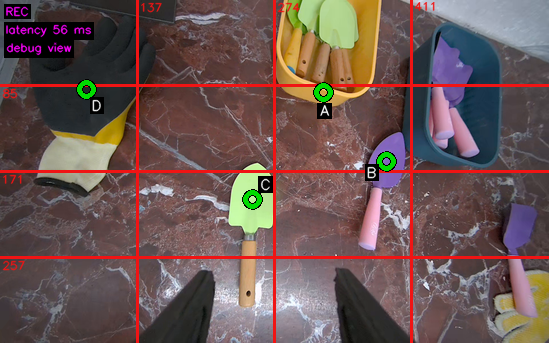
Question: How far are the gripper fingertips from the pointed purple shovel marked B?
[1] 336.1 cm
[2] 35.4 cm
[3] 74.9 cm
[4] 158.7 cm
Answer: [2]

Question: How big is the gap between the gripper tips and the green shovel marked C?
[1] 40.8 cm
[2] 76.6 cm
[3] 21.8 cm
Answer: [3]

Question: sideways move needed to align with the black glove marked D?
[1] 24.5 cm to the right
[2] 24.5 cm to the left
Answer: [2]

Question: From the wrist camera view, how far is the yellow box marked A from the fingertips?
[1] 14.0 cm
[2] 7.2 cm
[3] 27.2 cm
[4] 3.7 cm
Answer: [3]

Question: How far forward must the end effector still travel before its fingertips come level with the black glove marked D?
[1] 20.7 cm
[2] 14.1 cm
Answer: [1]

